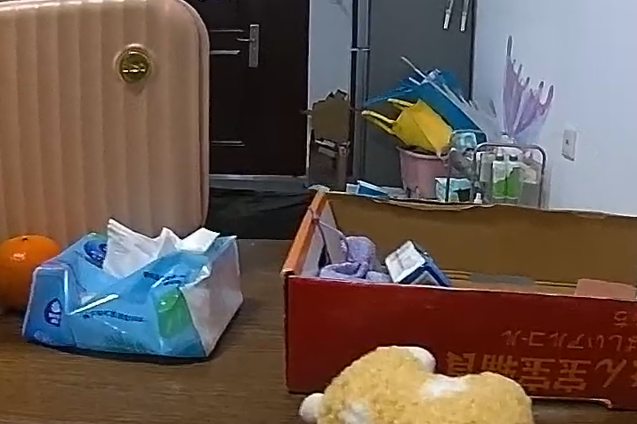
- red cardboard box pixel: (542, 345)
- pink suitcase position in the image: (57, 136)
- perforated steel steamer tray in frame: N.
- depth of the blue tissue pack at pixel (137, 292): 410 mm.
